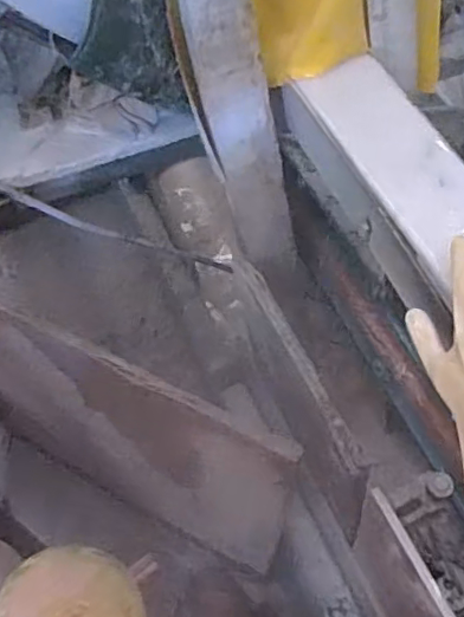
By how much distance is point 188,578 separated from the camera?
1188mm

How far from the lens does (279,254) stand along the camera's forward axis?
0.863 meters

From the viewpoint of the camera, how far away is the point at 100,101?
75.0 cm

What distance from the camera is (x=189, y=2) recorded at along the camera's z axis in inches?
23.94

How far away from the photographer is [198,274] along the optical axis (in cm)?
131.7

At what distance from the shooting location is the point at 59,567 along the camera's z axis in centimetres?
44.8

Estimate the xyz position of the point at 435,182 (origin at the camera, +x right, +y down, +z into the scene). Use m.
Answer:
(0.200, -0.124, 0.632)

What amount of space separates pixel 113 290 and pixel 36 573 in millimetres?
1049

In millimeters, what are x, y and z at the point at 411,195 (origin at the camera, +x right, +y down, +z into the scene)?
(175, -111, 629)

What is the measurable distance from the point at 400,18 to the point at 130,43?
32.1 centimetres

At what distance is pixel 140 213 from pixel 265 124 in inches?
30.00

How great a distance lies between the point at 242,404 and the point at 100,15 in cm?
73.5

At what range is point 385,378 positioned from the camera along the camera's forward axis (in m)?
0.924

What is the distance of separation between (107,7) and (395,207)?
12.82 inches

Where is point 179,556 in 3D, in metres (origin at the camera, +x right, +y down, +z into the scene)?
(-0.089, 0.432, 1.201)

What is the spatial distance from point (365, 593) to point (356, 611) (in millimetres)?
33

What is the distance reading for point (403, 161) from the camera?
2.115 ft

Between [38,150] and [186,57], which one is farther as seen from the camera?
[38,150]

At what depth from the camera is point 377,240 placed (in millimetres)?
663
